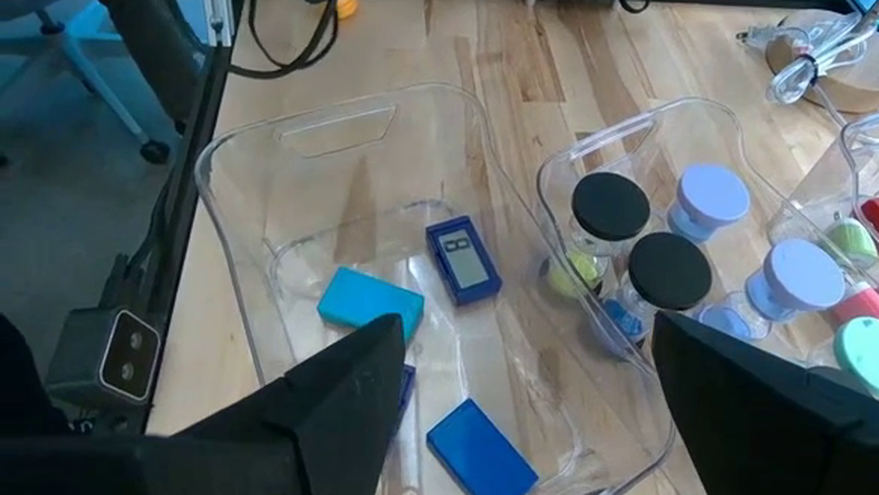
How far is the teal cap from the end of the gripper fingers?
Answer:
247 millimetres
